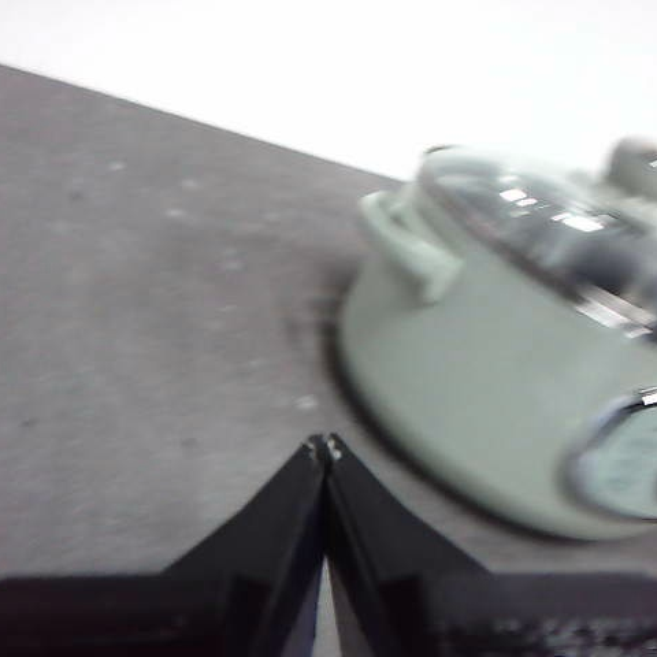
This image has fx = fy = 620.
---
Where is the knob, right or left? right
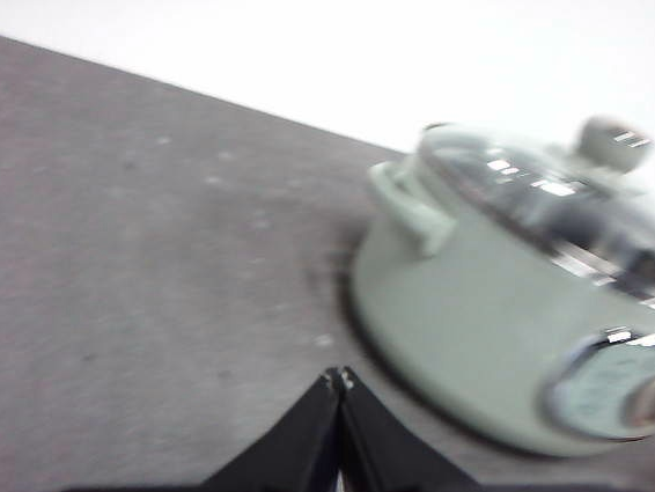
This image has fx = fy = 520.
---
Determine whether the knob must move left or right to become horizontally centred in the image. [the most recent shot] left
